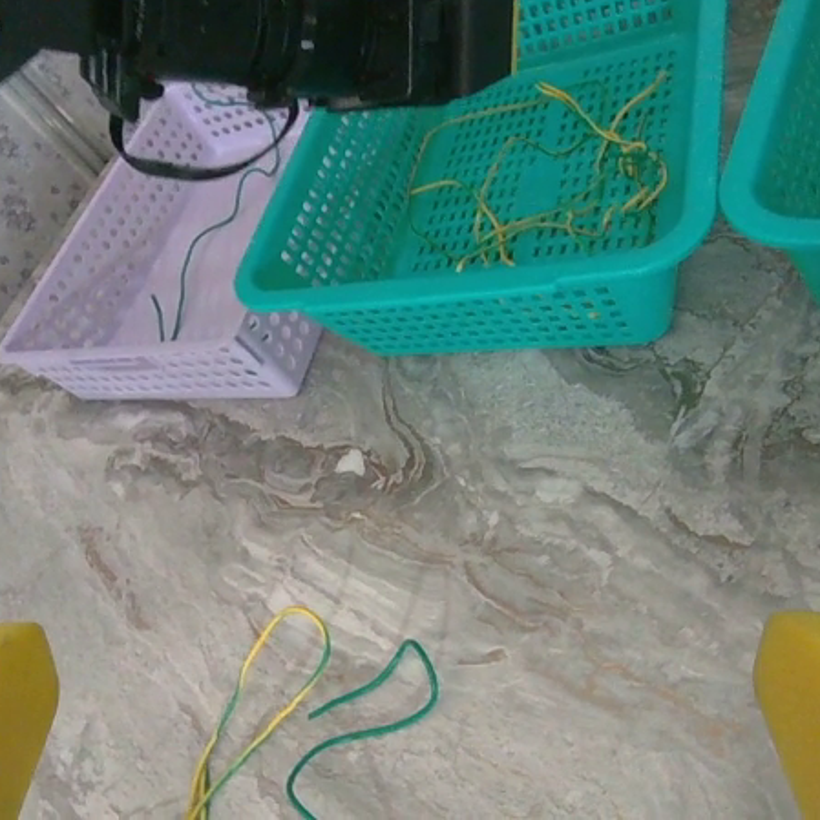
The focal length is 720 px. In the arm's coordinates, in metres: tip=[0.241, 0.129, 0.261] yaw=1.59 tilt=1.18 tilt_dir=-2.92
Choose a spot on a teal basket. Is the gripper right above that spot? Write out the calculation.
Teal basket: at (349, 254)
Where the gripper would land: below the picture
Offset right in the picture ≈ -0.126 m
Offset up in the picture ≈ 0.343 m
Picture right, in the arm's axes = (cos(yaw), sin(yaw)) = (cos(1.59), sin(1.59)) = (-0.019, 1.000)
Picture up, in the arm's axes = (-sin(yaw), cos(yaw)) = (-1.000, -0.019)
Move = offset right × picture right + offset up × picture up = -0.126 × (-0.019, 1.000) + 0.343 × (-1.000, -0.019) = (-0.341, -0.133) m
Goal = tip + move = (0.241, 0.129) + (-0.341, -0.133) = (-0.100, -0.004) m
Distance to move = √((-0.341)² + (-0.133)²) = 0.366 m
Lined up (within 0.02 m)? 0.366 ≥ 0.02, so no
